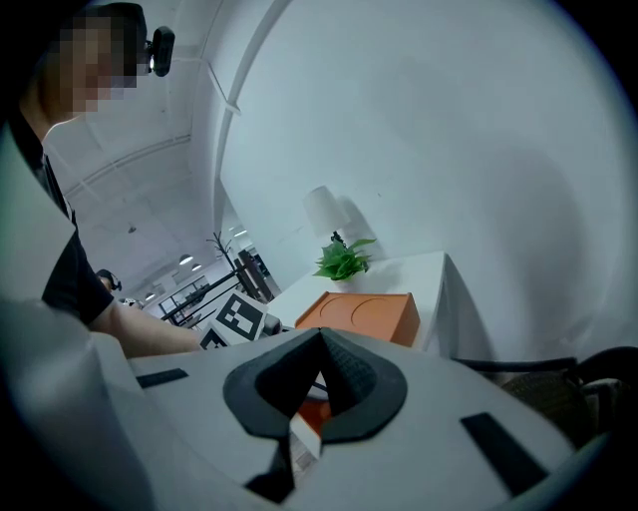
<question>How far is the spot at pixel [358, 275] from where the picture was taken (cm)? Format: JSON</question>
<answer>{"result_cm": 39.5}</answer>
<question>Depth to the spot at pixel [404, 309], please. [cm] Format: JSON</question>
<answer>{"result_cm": 22.9}</answer>
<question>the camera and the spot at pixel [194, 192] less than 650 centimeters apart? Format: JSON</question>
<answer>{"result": true}</answer>
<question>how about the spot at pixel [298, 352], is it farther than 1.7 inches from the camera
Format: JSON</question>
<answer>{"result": true}</answer>
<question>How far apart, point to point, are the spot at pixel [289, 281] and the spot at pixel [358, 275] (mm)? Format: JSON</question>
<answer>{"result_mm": 1181}</answer>
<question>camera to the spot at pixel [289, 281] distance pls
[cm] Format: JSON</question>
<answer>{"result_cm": 147.9}</answer>
